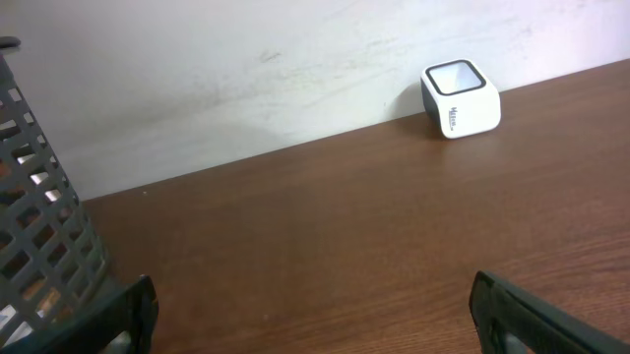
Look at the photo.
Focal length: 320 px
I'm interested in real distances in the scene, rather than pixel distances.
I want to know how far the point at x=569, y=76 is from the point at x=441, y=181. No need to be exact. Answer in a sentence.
It comes to 40 centimetres.
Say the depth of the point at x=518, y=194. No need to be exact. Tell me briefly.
Looks like 36 centimetres.
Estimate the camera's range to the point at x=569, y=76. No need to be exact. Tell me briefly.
59 centimetres, roughly.
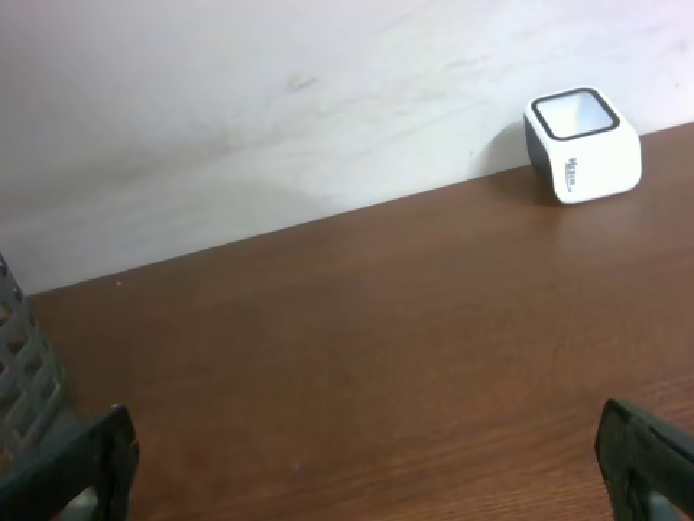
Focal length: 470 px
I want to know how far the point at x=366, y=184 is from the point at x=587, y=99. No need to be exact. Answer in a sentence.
It comes to 28 centimetres.
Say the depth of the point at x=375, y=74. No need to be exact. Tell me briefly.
Looks like 55 centimetres.
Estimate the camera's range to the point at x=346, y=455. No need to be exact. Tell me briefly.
30 centimetres, roughly.
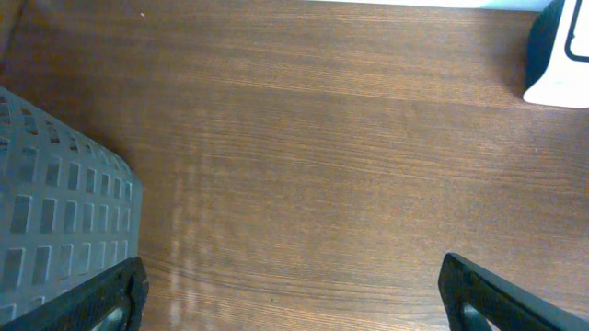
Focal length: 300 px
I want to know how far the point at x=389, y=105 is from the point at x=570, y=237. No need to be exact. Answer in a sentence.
It comes to 27 centimetres.
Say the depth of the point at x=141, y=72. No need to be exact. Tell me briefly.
Looks like 45 centimetres.
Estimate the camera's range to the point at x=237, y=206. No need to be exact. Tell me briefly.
39 centimetres, roughly.
